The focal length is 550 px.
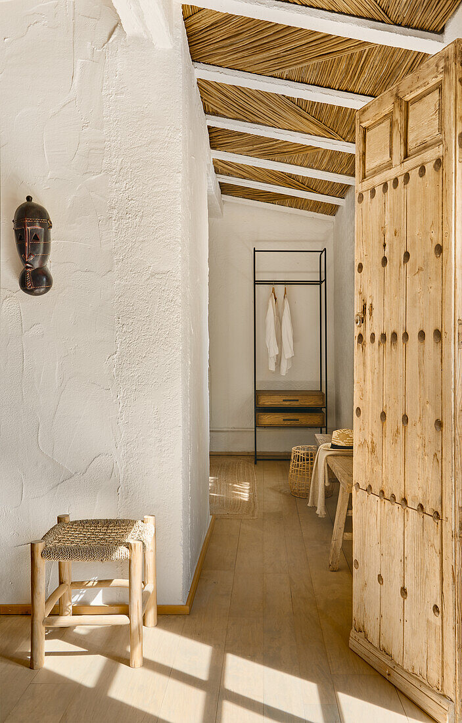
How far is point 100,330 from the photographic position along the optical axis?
250 cm

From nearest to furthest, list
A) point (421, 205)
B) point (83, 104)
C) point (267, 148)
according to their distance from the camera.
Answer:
1. point (421, 205)
2. point (83, 104)
3. point (267, 148)

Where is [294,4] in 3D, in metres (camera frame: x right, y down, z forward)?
(0.26, -1.47, 2.26)

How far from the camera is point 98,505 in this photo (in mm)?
2512

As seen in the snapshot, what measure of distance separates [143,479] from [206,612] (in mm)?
672

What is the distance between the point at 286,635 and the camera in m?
2.31

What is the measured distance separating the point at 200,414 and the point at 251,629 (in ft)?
4.09

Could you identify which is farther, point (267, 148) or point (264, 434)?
point (264, 434)

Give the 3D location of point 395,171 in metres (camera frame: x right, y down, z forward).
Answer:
(0.59, -0.68, 1.96)

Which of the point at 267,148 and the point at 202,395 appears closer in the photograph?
the point at 202,395

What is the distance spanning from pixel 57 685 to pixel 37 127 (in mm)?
2277

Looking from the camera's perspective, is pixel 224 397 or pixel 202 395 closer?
pixel 202 395

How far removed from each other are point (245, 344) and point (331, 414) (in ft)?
3.94

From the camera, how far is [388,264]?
2.01 metres

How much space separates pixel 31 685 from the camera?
196 cm

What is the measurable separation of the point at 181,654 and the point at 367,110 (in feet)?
7.31

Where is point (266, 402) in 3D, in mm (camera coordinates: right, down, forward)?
(356, 413, 5523)

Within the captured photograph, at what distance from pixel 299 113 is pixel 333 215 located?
2.52m

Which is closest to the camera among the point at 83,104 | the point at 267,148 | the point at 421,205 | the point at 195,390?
the point at 421,205

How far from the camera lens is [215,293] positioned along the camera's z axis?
6.06m

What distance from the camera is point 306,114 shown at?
131 inches

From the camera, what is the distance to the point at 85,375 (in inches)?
98.5

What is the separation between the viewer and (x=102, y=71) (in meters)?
2.47
